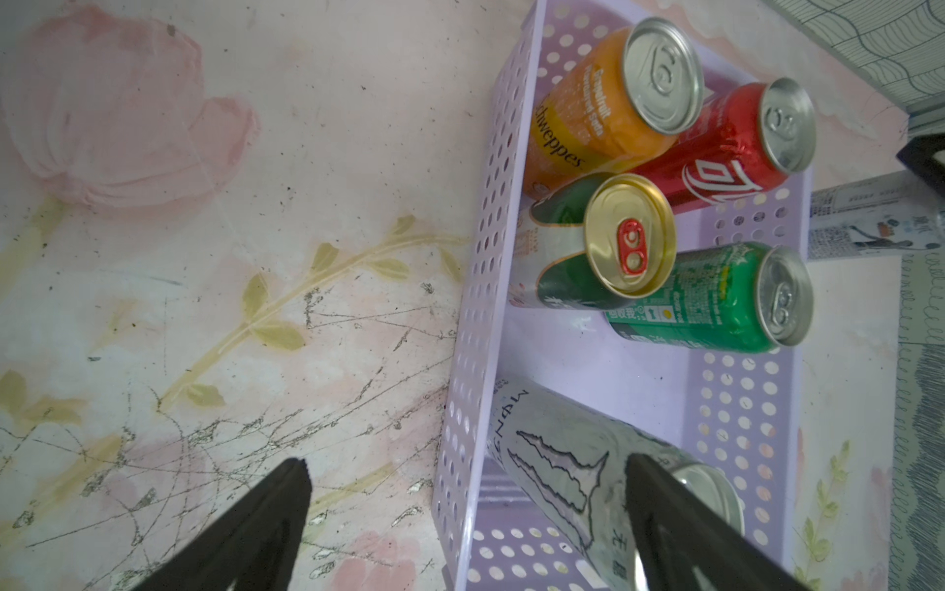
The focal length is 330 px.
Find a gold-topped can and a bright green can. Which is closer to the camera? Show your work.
Gold-topped can: at (595, 237), depth: about 15.0 cm
Bright green can: at (733, 300), depth: about 19.0 cm
Depths: 15.0 < 19.0
Closer: gold-topped can
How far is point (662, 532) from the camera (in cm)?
8.0
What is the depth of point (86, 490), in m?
0.174
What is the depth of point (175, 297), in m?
0.190
